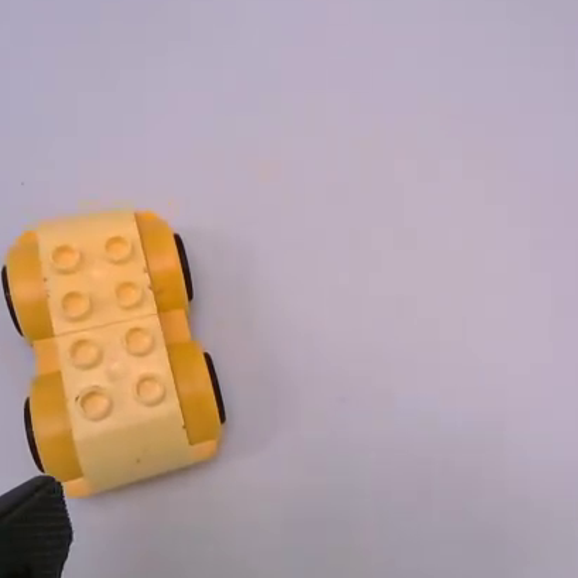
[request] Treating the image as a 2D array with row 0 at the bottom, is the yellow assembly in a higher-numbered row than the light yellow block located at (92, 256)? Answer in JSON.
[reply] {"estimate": "no"}
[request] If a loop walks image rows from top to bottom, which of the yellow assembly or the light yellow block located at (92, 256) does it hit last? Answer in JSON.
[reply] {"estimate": "the yellow assembly"}
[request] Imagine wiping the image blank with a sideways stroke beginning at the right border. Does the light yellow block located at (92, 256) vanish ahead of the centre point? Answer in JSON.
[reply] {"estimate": "no"}
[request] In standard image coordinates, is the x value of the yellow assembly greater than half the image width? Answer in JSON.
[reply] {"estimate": "no"}
